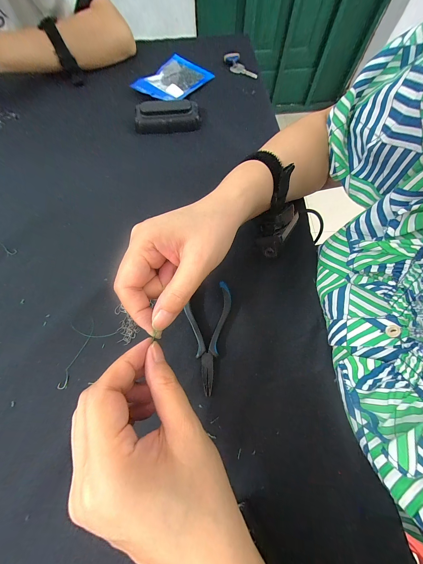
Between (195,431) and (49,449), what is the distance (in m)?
0.187

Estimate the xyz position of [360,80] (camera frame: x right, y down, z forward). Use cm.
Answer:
(14.2, -19.2, 20.7)

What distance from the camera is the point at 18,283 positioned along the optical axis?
276 millimetres

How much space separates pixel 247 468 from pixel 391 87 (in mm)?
378

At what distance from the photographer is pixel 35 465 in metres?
0.208

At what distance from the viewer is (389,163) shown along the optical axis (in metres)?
0.195

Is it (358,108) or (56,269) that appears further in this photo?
(56,269)

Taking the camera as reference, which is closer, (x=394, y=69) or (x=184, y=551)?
(x=184, y=551)

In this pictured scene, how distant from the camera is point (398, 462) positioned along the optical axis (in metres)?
0.139

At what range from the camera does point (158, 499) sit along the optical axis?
0.101 metres

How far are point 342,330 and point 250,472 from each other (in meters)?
0.162

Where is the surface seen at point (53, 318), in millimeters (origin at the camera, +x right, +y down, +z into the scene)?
(-189, 44, 259)

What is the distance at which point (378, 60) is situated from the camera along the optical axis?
0.667ft

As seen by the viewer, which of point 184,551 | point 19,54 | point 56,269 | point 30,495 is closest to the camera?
point 184,551

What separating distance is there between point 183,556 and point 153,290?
14.3 centimetres

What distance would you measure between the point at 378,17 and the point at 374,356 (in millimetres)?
1775

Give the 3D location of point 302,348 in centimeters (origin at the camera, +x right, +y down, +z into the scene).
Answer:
(10.3, 7.5, 24.4)

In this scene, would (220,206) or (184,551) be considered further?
(220,206)

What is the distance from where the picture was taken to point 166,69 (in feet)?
1.385

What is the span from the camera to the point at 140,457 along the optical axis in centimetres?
10.6

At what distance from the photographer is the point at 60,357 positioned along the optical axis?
0.799ft

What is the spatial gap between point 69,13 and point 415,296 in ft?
2.266

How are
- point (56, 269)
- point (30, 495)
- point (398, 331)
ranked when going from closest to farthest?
point (398, 331)
point (30, 495)
point (56, 269)
